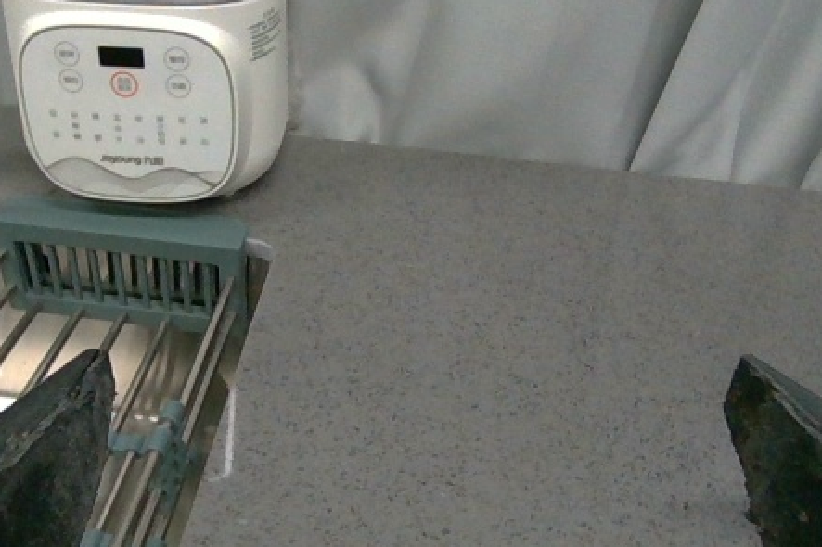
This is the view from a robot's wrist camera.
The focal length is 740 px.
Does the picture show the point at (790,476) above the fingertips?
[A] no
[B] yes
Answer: A
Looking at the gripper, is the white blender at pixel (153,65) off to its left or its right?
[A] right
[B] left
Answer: B
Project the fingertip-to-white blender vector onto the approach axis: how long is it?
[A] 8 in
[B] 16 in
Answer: B
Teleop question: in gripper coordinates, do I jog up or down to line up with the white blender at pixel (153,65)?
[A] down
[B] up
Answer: A
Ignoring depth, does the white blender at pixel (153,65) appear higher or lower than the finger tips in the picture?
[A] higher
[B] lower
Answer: A
